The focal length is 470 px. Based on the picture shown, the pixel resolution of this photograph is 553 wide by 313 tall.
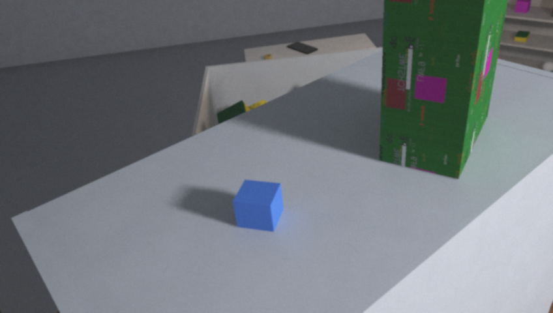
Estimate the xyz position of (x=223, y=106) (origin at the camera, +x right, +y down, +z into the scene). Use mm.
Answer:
(-124, -116, 1093)

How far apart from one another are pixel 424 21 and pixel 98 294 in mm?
273

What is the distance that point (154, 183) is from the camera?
39.1 cm

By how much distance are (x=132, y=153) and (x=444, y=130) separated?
2.376 meters

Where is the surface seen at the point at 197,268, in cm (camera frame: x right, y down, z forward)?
(-5.1, 7.3, 30.7)

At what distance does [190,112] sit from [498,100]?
2544 millimetres

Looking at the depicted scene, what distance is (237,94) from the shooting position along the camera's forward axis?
107.7 cm

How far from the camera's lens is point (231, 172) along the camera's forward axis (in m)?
0.393

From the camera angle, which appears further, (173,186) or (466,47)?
(173,186)

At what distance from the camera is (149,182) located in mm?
393

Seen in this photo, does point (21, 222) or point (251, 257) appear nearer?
point (251, 257)

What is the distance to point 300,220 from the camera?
1.101 ft

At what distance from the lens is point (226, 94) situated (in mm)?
1077

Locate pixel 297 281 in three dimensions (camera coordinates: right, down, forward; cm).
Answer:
(1.3, 7.7, 29.0)

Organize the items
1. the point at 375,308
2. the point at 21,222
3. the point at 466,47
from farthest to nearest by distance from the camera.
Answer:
the point at 21,222, the point at 466,47, the point at 375,308

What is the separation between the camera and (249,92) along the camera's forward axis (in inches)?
42.40

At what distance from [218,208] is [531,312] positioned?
0.413 metres

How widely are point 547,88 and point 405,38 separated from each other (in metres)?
0.227

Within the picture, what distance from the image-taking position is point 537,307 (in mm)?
556

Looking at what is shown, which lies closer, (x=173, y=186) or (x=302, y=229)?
(x=302, y=229)

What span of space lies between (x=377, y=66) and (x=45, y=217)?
0.377 meters

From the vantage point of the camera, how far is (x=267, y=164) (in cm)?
39.8

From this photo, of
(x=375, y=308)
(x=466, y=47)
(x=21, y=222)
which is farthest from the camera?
(x=21, y=222)
